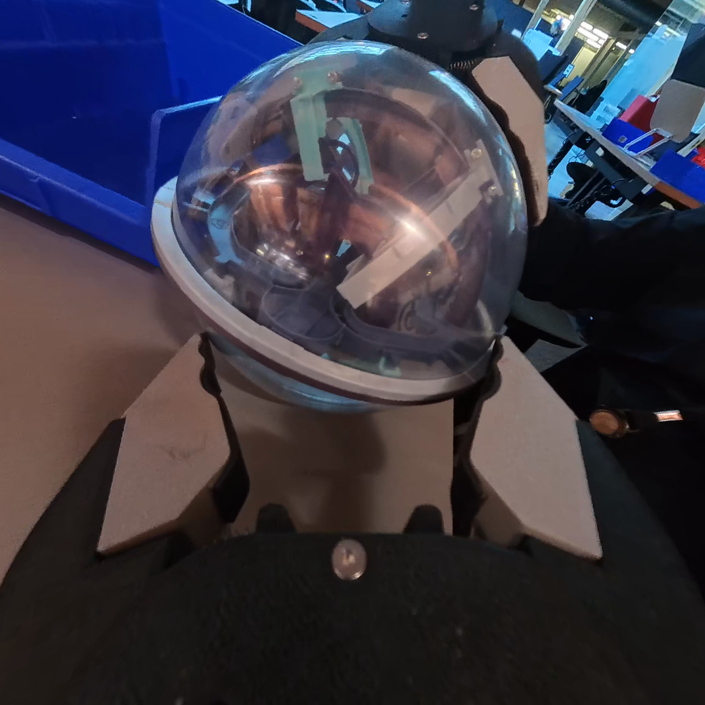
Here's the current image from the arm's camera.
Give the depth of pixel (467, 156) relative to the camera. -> 9.6 cm
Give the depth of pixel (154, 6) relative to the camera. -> 30.9 cm
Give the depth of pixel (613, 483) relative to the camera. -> 6.6 cm
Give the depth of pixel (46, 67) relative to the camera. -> 24.7 cm
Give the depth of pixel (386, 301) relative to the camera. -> 8.8 cm
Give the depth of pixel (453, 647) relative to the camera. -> 4.1 cm
